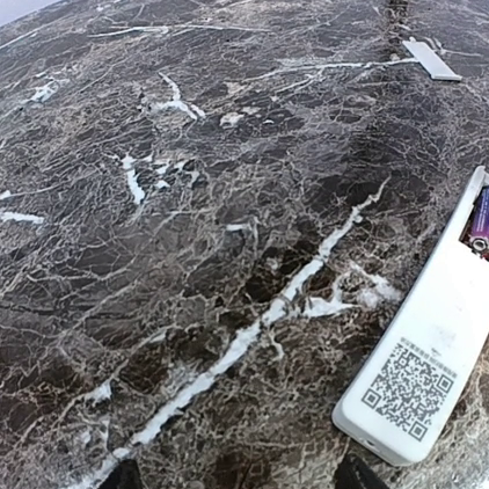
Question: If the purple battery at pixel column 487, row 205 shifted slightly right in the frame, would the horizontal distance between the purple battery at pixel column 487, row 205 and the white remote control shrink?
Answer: no

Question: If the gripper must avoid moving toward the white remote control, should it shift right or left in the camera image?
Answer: left

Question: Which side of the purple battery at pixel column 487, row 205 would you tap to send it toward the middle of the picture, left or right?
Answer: right

